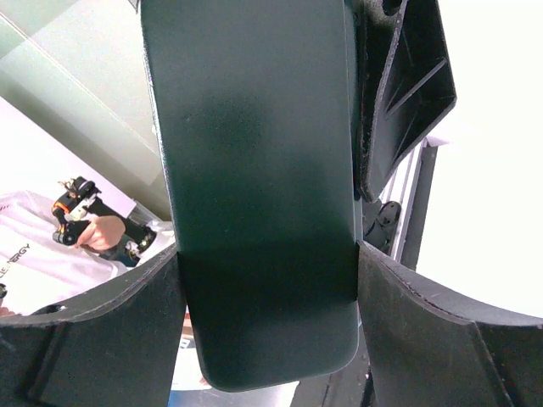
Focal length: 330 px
Q: Find the depth of the surface at (x=249, y=154). In mm, please. No need to be exact.
A: Roughly 125 mm from the viewpoint.
Q: Check which of the surface at (x=253, y=294) and the surface at (x=79, y=101) is farther from the camera.
A: the surface at (x=79, y=101)
Q: Is the surface at (x=141, y=342) nearer to the camera than the surface at (x=251, y=288), or the other way round?
A: The surface at (x=141, y=342).
Q: Report the depth value at the surface at (x=236, y=114). In mm, please. No need to be exact.
A: That's 121 mm.
